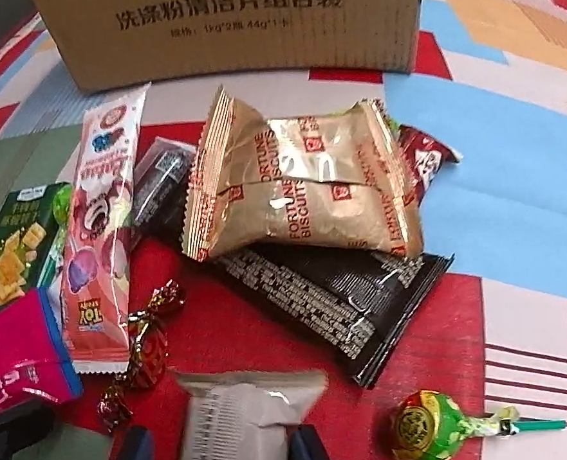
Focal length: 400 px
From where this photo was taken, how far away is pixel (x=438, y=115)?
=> Approx. 21.8 centimetres
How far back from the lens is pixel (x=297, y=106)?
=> Approx. 22.7 centimetres
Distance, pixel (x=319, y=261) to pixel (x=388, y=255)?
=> Approx. 2.6 centimetres
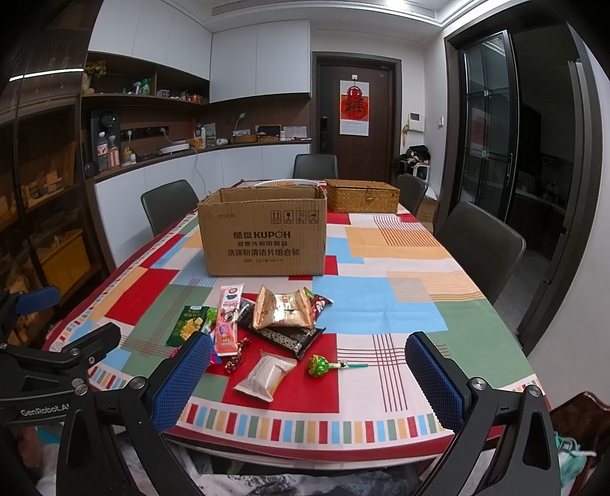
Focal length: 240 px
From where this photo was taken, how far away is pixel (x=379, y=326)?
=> Approx. 33.7 centimetres
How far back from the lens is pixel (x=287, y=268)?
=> Approx. 44.4 centimetres
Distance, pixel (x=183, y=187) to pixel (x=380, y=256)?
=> Approx. 110.0 centimetres
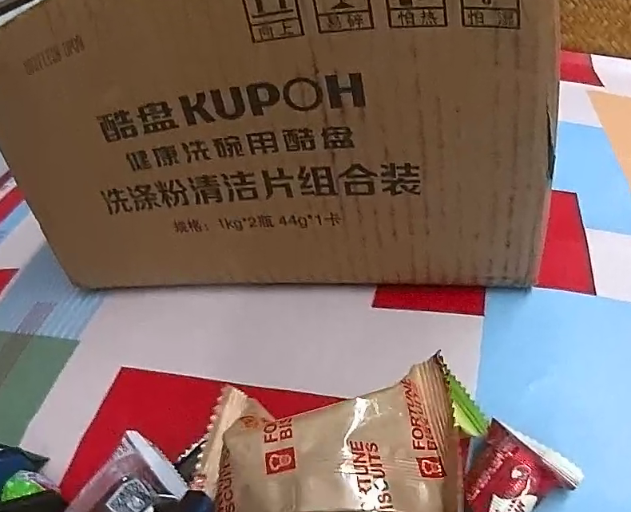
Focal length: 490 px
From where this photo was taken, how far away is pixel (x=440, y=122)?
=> Approx. 15.4 centimetres
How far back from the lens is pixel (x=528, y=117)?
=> Approx. 14.4 centimetres
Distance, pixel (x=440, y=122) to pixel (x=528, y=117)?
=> Approx. 2.9 centimetres
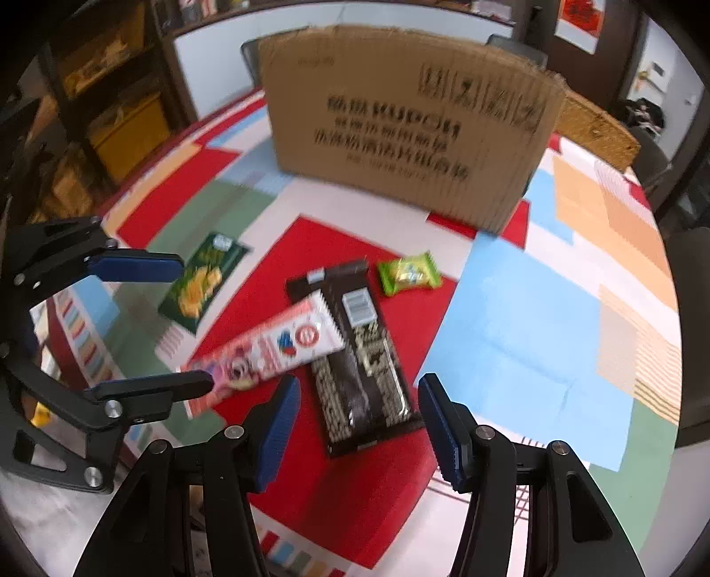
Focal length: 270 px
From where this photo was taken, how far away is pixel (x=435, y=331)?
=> Approx. 18.7 centimetres
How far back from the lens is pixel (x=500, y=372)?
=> Approx. 17.1 centimetres
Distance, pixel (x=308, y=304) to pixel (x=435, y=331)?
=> Approx. 8.9 centimetres
